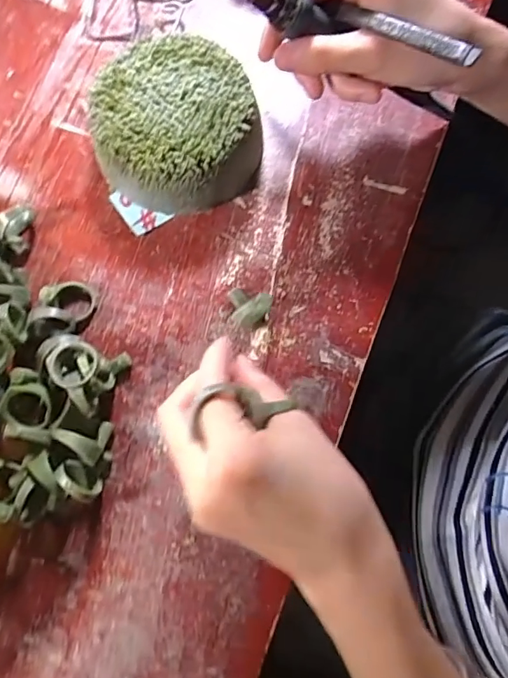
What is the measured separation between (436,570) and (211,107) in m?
0.36

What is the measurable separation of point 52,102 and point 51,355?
0.19 m

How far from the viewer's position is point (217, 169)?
0.932ft

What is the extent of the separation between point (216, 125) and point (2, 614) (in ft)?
0.98

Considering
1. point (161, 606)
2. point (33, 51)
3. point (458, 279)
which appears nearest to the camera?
point (161, 606)

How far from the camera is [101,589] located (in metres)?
0.27

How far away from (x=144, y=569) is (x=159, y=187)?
219 millimetres

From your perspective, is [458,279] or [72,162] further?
[458,279]

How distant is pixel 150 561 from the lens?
0.903 feet

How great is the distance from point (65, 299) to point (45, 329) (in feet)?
0.07

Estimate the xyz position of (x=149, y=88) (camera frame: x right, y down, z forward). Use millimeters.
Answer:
(-64, -153, 283)

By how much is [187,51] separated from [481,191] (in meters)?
0.80

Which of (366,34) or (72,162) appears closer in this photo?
(366,34)

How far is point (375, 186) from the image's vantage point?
1.047 feet

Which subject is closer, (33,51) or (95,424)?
(95,424)

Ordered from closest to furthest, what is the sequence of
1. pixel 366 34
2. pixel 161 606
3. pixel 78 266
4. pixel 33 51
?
pixel 366 34, pixel 161 606, pixel 78 266, pixel 33 51

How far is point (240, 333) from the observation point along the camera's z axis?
11.81 inches

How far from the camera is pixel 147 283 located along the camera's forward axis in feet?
1.00

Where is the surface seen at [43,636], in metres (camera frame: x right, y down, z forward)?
(-0.112, 0.158, 0.268)

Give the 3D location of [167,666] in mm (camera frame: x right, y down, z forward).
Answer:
(-45, 171, 266)

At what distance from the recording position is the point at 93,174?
1.051 feet

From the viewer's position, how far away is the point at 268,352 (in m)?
0.30

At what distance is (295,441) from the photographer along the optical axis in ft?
0.71
